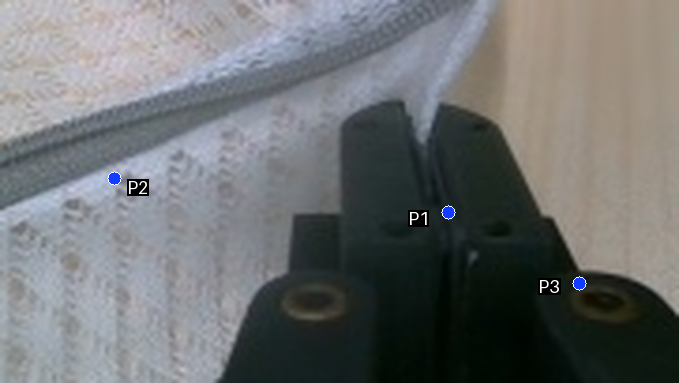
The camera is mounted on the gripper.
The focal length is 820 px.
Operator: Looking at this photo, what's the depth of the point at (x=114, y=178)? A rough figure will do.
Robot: 10 centimetres.
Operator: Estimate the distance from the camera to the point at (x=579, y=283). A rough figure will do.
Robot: 7 centimetres.
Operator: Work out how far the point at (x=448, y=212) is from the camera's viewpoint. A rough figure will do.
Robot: 8 centimetres.
